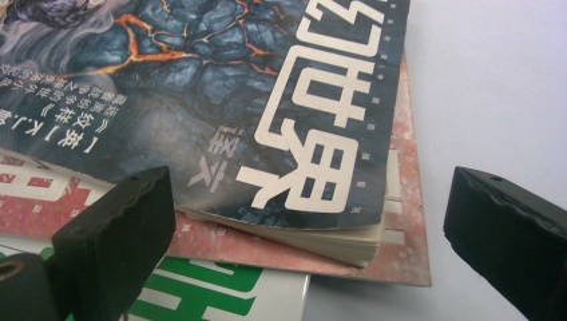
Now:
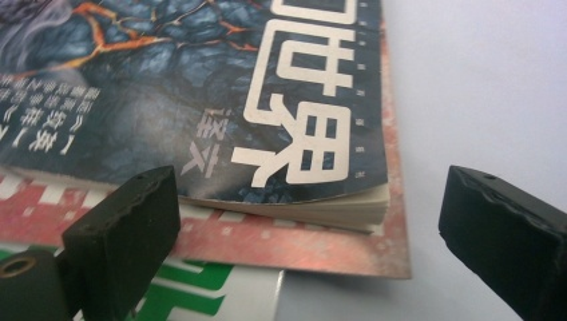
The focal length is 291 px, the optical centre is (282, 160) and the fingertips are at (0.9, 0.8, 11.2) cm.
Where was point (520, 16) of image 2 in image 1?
[535, 33]
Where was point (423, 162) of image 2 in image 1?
[440, 174]
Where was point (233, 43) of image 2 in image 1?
[255, 65]
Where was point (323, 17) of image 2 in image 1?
[345, 47]
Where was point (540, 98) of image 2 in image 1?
[553, 113]
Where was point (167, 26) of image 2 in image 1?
[196, 42]
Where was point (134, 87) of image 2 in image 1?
[157, 98]
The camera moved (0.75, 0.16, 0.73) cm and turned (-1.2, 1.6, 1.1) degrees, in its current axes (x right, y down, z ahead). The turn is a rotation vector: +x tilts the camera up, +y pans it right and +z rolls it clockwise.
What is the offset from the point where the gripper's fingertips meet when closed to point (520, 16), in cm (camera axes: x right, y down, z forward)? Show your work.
Match in image 1: (535, 33)
Lens distortion: small
With the camera's turn undone = (535, 33) rotated by (1.2, -1.6, -1.1) degrees = (521, 24)
Shift in y = 24 − 16 = 8 px, too small to triangulate
Depth by eye ≈ 19.3 cm
Right of the camera ≈ 16.0 cm
Down from the camera ≈ -9.7 cm
From the fingertips = (right, down, depth) − fingertips = (16.0, -9.7, 19.3) − (0.9, 0.8, 11.2) = (15.1, -10.5, 8.1) cm
Between the fingers? no
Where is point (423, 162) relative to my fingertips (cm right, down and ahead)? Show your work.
Match in image 1: (440, 174)
Lens distortion: small
With the camera's turn undone = (440, 174) rotated by (1.2, -1.6, -1.1) degrees = (430, 165)
Shift in x = 430 − 423 = 7 px, too small to triangulate
Depth by eye ≈ 14.3 cm
Right of the camera = (x − centre x) × depth / focal length = (423 − 282) × 14.3 / 291 = 6.9 cm
Down from the camera = (y − centre y) × depth / focal length = (162 − 160) × 14.3 / 291 = 0.1 cm
From the fingertips = (right, down, depth) − fingertips = (6.9, 0.1, 14.3) − (0.9, 0.8, 11.2) = (6.0, -0.7, 3.1) cm
Between the fingers? no
